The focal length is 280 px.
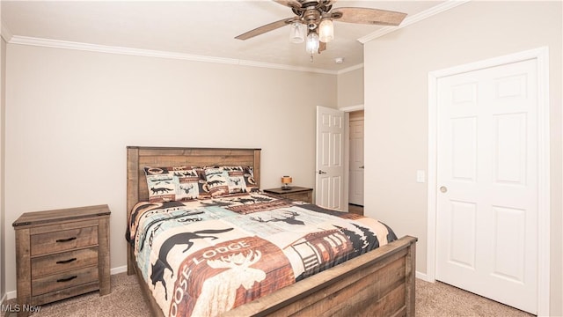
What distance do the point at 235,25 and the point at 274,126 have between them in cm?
167

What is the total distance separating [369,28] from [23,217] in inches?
147

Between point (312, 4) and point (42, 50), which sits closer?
point (312, 4)

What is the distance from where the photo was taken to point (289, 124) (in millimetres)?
4305

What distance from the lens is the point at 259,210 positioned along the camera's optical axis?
240cm

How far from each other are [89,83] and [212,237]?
2463mm

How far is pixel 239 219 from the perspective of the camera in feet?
6.89

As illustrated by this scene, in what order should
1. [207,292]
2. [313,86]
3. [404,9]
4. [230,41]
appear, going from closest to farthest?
1. [207,292]
2. [404,9]
3. [230,41]
4. [313,86]

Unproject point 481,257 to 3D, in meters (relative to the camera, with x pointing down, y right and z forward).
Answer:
(0.87, 1.76, 2.44)

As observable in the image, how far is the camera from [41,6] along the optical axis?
2.25 m

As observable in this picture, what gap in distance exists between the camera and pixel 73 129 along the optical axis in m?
2.92

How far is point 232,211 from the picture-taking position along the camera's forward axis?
2371 millimetres

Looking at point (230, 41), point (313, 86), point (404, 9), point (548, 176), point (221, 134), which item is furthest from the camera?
point (313, 86)

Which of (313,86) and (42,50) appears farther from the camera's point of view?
(313,86)

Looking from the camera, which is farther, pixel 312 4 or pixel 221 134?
pixel 221 134

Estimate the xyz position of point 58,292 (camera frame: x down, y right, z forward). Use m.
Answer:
(1.14, -1.90, 2.37)

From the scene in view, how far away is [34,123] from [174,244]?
2.30 meters

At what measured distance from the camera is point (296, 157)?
14.3 ft

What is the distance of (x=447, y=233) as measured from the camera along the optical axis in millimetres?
2654

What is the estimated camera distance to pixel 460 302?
7.73ft

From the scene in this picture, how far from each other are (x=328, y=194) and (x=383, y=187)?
1.42m

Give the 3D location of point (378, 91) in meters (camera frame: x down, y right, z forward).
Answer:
(-0.77, 1.11, 3.16)

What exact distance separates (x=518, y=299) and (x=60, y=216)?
3926 millimetres
